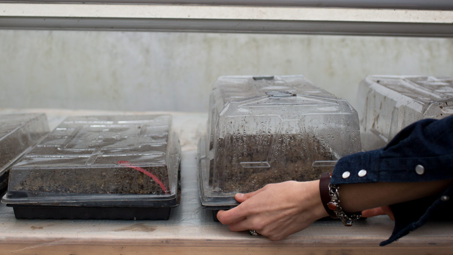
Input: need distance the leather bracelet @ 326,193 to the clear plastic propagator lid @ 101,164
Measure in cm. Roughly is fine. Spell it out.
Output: Thirty-nine centimetres.
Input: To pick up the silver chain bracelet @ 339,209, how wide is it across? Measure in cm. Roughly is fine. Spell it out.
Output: One centimetre.
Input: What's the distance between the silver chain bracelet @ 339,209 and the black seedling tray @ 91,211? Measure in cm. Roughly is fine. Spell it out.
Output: Forty-one centimetres.
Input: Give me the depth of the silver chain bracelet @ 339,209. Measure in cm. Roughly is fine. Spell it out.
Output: Sixty-six centimetres.
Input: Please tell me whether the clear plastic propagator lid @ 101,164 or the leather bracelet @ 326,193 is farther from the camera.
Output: The clear plastic propagator lid.
